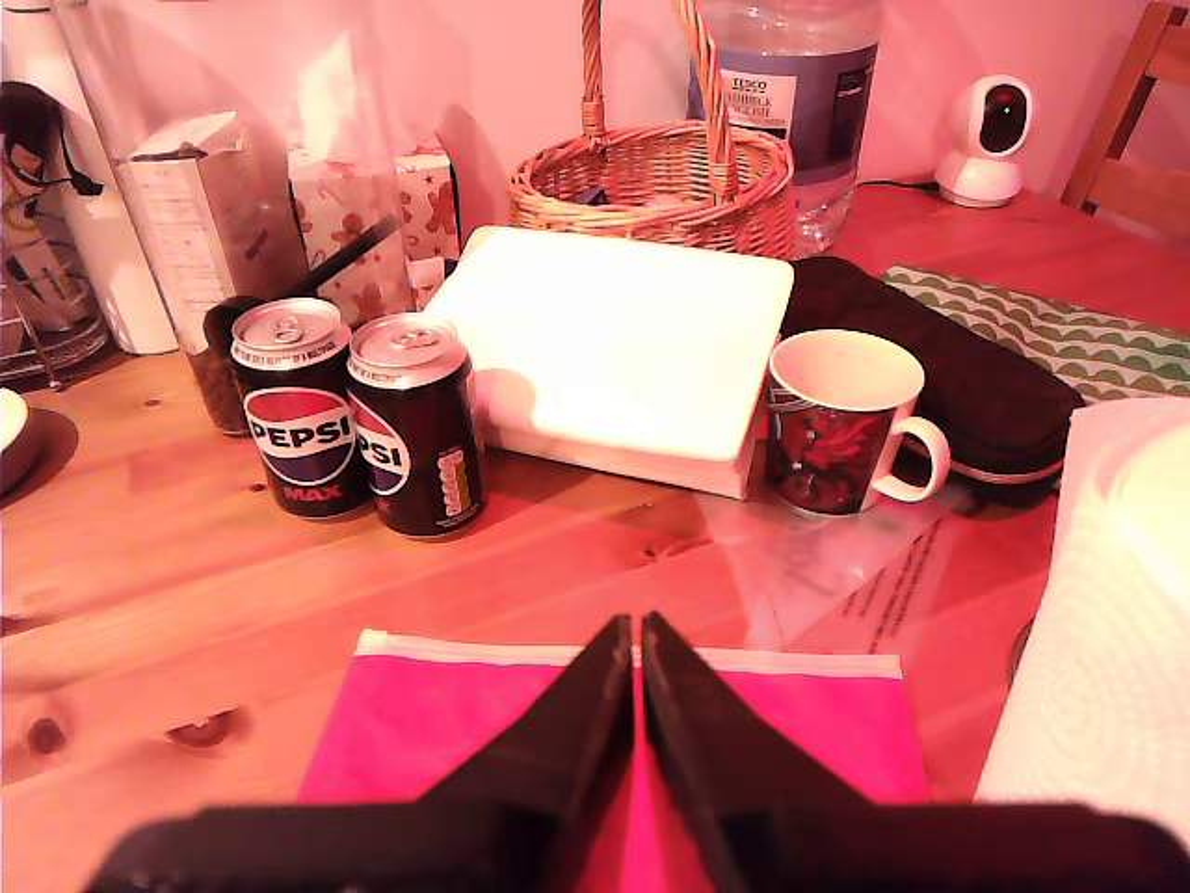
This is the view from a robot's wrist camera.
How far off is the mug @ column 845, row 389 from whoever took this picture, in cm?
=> 47 centimeters
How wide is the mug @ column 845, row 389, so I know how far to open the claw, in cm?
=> 8 centimeters
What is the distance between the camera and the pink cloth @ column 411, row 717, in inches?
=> 14 inches
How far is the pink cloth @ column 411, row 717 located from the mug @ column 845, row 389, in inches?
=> 11 inches
